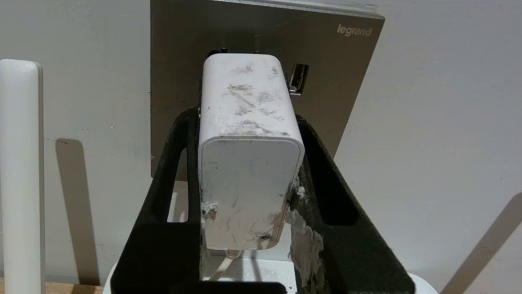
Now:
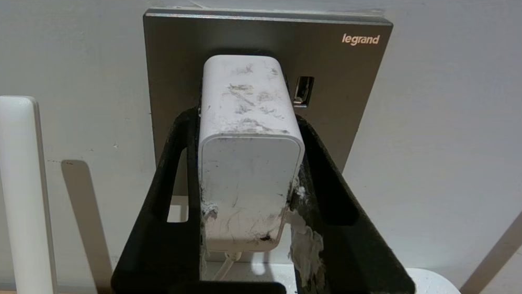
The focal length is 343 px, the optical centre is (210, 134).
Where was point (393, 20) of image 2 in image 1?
[385, 15]
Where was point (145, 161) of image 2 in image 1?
[140, 143]
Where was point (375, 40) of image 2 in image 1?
[368, 32]
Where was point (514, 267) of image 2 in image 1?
[492, 272]
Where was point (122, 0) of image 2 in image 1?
out of view
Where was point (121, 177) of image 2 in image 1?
[114, 160]
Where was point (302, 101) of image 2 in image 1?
[296, 90]
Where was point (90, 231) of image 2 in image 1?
[78, 216]
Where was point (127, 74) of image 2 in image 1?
[129, 53]
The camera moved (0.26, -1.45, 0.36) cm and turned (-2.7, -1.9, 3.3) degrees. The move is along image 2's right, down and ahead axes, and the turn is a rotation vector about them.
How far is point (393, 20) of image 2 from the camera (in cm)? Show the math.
Match in image 1: (385, 15)
Lens distortion: small
With the camera's turn undone = (385, 15) rotated by (2.7, 1.9, -3.3) degrees = (395, -16)
Disparity in y = -16 − 20 = -36 px
Pixels from centre = -16 − 134 = -150 px
Depth = (focal length × move down − pixels from centre × move ahead) / disparity = (343 × (-1.45) − (-150) × 0.36) / (-36) = (-497.35 − (-54)) / (-36) = -443.35 / (-36) = 12.3 cm
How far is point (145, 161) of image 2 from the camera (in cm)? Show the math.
Match in image 1: (140, 143)
Lens distortion: small
With the camera's turn undone = (140, 143) rotated by (2.7, 1.9, -3.3) degrees = (152, 130)
Disparity in y = 130 − 161 = -31 px
Pixels from centre = 130 − 134 = -4 px
Depth = (focal length × move down − pixels from centre × move ahead) / disparity = (343 × (-1.45) − (-4) × 0.36) / (-31) = (-497.35 − (-1.44)) / (-31) = -495.91 / (-31) = 16.0 cm
